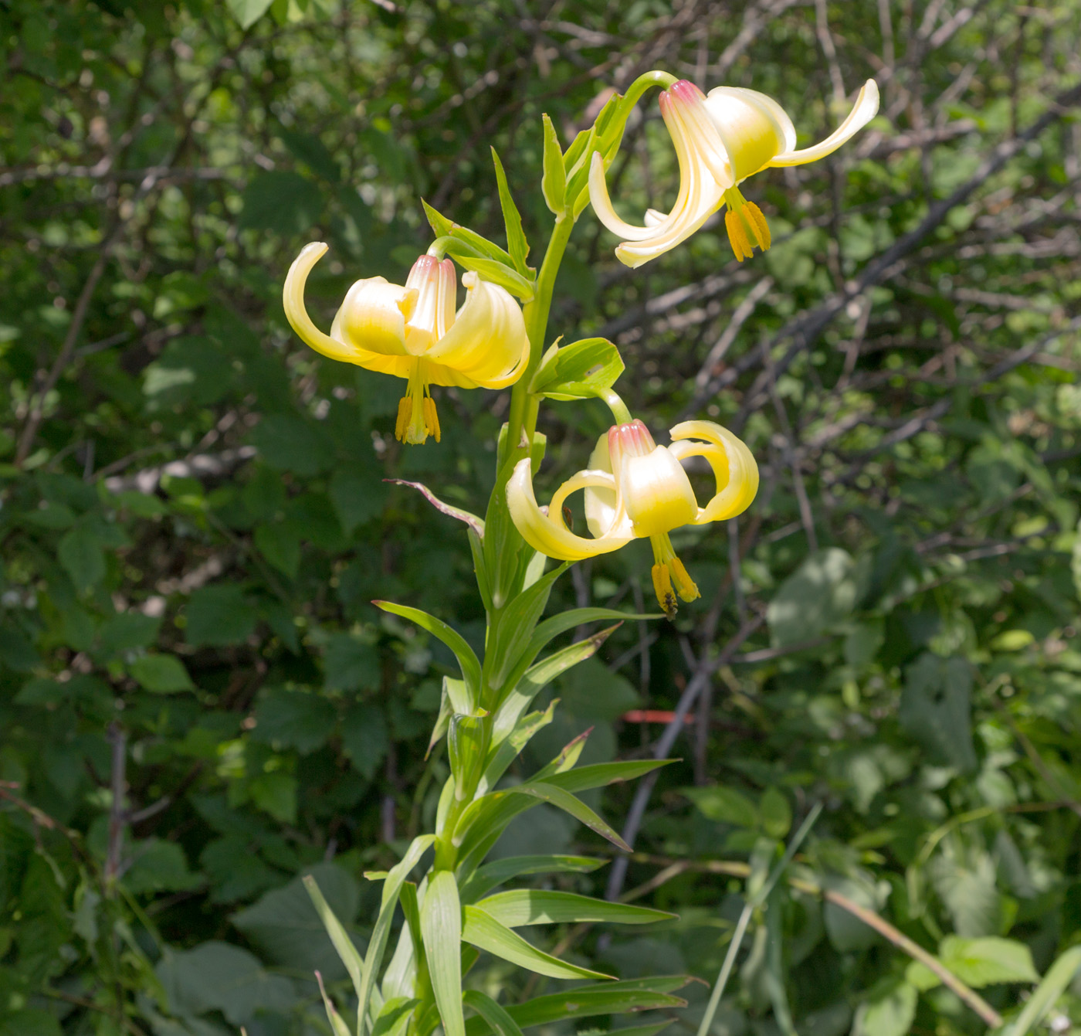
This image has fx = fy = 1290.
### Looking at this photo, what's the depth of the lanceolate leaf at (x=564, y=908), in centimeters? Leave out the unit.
39.5

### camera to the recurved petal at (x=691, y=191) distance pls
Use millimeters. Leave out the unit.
369

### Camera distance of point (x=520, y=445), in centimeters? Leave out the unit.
35.9

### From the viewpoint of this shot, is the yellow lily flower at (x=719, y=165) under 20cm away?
no

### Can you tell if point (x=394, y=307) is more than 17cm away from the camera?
yes

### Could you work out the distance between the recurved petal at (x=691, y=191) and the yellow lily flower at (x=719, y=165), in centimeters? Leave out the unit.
1.1

